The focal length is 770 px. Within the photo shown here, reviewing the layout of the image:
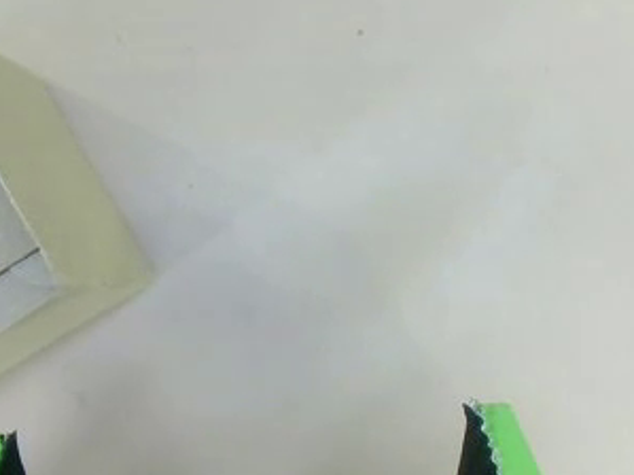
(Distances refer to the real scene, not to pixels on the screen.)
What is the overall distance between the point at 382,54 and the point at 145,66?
0.259 ft

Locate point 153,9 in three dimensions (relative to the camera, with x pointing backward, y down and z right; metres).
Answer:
(-0.250, -0.078, -0.055)

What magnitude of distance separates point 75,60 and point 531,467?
0.203 m

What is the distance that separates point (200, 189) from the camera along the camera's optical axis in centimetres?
24.5

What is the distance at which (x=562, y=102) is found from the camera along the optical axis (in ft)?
0.803

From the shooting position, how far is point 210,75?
248 mm

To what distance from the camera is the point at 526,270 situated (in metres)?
0.241

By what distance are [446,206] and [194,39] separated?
3.92 inches

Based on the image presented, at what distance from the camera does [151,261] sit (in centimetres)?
24.4

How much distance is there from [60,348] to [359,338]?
0.098 metres

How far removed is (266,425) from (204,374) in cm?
2.6

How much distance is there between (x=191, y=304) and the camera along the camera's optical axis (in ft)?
0.796

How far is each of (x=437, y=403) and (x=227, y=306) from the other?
0.074 metres

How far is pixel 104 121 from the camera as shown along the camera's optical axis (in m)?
0.247

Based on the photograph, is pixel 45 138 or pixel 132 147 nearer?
pixel 45 138

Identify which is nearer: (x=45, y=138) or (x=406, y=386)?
(x=45, y=138)

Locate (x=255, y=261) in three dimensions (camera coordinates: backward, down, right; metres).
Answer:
(-0.243, 0.008, -0.019)

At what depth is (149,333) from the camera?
242 millimetres

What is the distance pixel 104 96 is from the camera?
24.8 cm

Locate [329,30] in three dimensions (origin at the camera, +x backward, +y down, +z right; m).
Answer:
(-0.248, -0.068, 0.005)
